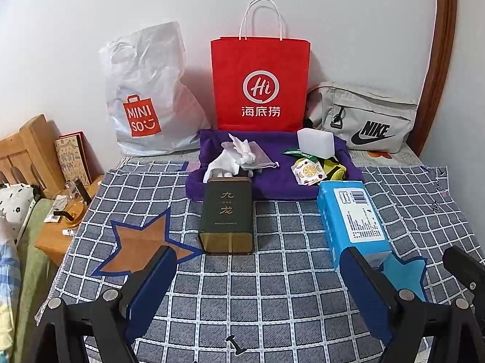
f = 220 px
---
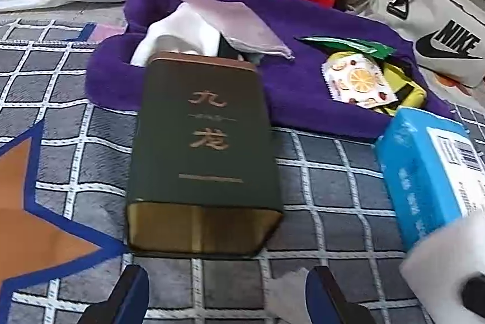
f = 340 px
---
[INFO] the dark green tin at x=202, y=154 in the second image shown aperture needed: 8 cm.
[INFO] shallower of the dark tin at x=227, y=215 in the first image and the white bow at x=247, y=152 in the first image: The dark tin.
